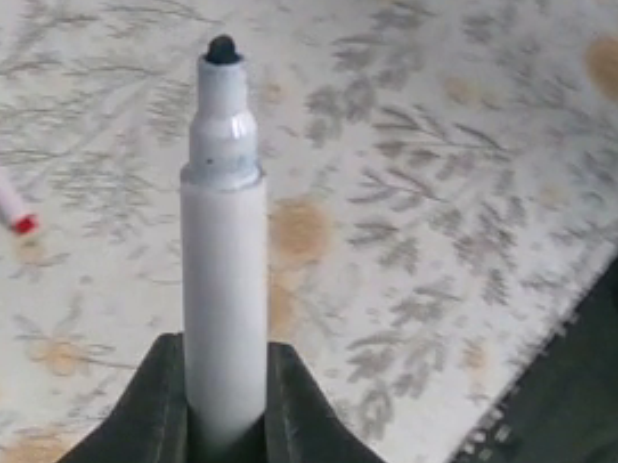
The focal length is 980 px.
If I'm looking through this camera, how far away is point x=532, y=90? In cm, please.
From where the picture was taken, point x=532, y=90 is about 50.4 centimetres away.
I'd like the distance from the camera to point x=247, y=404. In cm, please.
The estimated depth of point x=247, y=404 from the camera is 10.9 centimetres.
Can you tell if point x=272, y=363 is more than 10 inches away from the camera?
no
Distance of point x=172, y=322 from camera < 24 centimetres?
no
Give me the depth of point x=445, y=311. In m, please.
Along the camera's viewing axis, point x=445, y=311 is 0.442 metres out.
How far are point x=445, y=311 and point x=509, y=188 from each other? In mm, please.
The segment joining point x=445, y=311 and point x=509, y=188 has a length of 76 millimetres.
